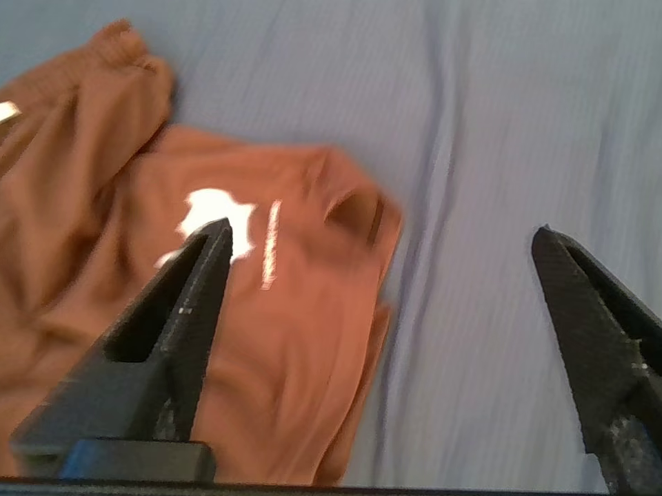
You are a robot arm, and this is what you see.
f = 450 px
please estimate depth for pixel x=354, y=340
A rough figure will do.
~31 cm

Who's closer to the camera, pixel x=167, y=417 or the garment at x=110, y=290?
pixel x=167, y=417

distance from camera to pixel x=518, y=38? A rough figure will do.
~39 cm

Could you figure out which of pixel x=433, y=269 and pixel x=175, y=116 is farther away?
pixel x=175, y=116

